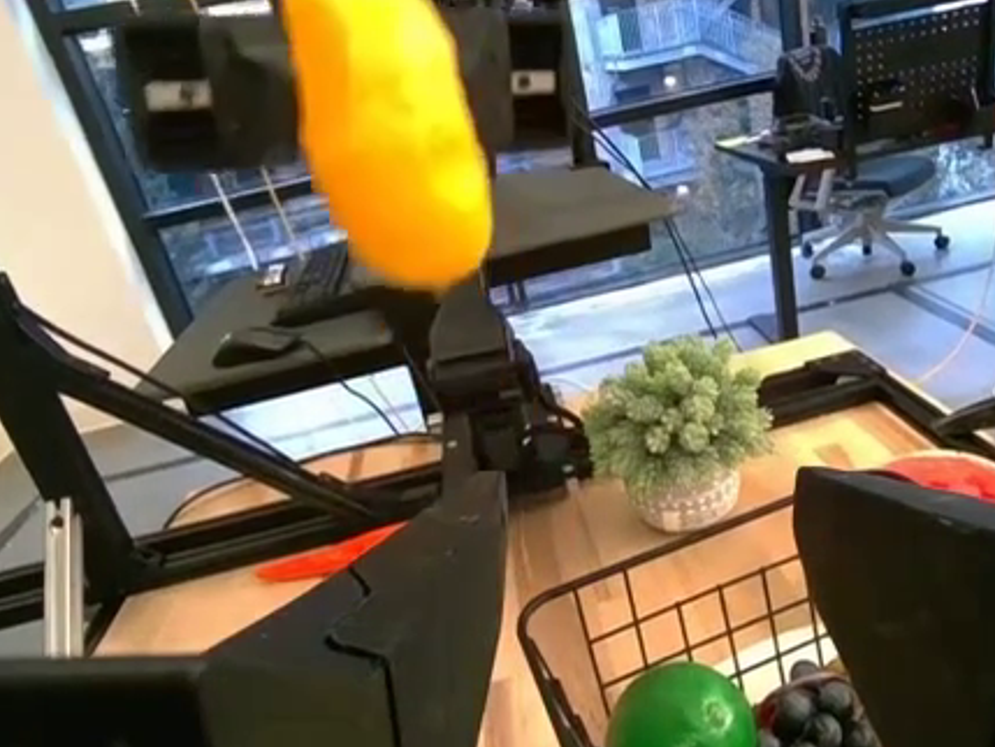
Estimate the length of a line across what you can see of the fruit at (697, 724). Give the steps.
Real size ≈ 6.4 cm
Edge pixels: (611, 724), (754, 724)
Apparent size = 754 - 611 = 143 px
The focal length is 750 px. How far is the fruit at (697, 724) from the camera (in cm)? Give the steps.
Distance from the camera = focal length * real size / apparent size = 750 * 6.4 / 143 = 33.6 cm
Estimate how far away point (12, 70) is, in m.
3.015
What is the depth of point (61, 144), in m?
3.156
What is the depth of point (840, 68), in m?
2.235
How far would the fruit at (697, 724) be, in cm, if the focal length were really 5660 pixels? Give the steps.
Distance from the camera = focal length * real size / apparent size = 5660 * 6.4 / 143 = 253.3 cm
